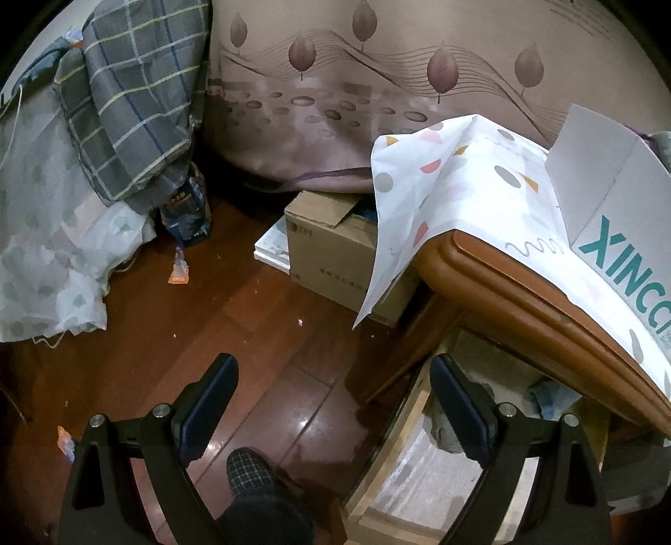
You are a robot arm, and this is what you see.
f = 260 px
range the cardboard box at (331, 247) to the spot at (234, 487): 51.2 centimeters
point-to-point distance the wooden floor at (167, 356)–the bed at (377, 83): 75.7 centimeters
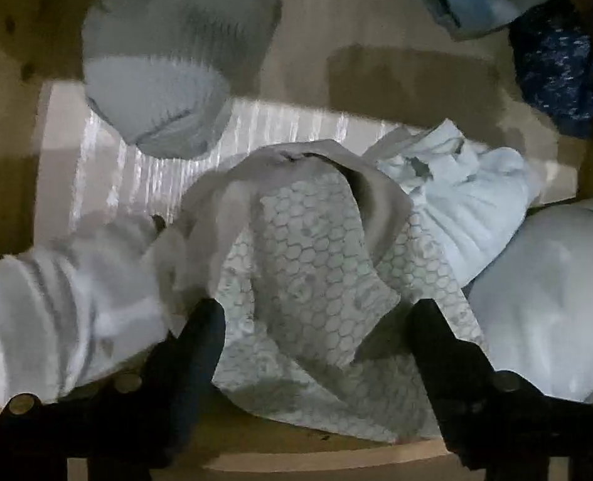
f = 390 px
range the spot at (184, 168) to the spot at (120, 266): 5.4 centimeters
point-to-point distance the spot at (27, 375)–the grey sock at (177, 56): 11.7 centimeters
